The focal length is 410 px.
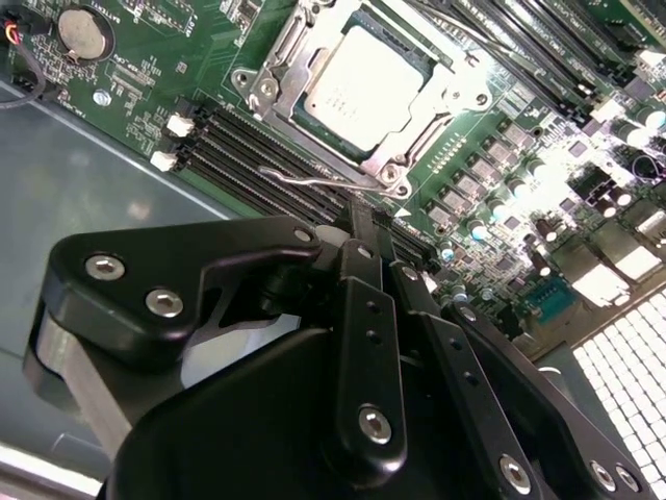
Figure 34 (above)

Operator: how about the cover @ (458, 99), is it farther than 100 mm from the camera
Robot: Yes.
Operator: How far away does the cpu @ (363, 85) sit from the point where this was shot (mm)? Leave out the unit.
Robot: 179
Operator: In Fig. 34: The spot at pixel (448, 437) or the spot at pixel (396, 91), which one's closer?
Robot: spot at pixel (448, 437)
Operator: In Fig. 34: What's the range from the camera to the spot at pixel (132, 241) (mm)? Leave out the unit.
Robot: 80
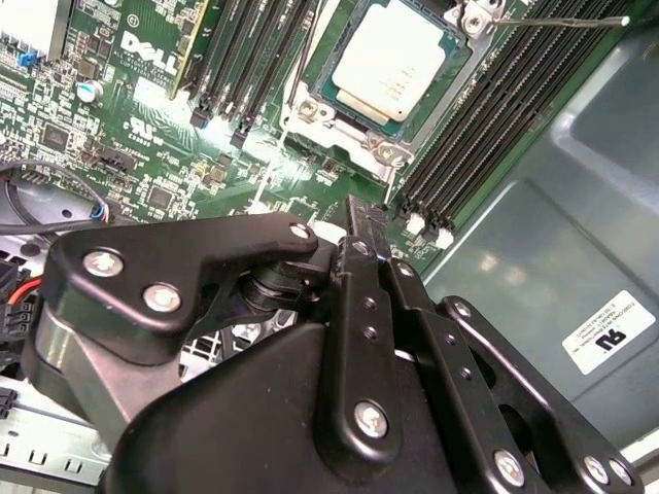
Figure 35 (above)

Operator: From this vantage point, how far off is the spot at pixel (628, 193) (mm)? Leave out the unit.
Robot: 158
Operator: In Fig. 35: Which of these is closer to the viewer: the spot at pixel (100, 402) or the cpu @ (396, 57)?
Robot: spot at pixel (100, 402)
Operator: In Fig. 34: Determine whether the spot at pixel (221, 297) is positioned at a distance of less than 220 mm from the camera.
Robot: Yes.
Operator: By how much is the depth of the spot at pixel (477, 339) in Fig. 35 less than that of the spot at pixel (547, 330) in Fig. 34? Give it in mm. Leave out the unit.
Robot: 121
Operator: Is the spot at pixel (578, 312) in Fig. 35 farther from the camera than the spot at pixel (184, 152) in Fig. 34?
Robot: No.
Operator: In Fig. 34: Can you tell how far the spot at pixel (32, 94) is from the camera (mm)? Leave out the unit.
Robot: 178
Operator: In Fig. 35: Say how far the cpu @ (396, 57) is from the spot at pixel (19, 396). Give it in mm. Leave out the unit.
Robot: 245
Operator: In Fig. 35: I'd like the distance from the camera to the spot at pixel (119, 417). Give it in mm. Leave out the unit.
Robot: 60
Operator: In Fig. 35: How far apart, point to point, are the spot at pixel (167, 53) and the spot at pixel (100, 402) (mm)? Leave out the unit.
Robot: 175
